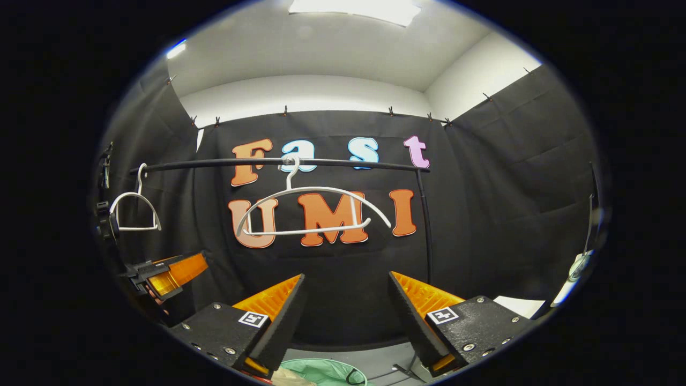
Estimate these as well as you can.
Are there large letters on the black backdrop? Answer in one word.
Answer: Yes
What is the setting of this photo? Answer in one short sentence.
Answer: It is an indoor space enclosed by black curtains, under a pale ceiling with lights.
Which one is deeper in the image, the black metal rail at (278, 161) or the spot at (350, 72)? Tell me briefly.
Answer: It's the spot at (350, 72).
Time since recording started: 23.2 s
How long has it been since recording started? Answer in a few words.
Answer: 23.2 seconds
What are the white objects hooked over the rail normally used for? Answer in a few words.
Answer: Hanging up clothes
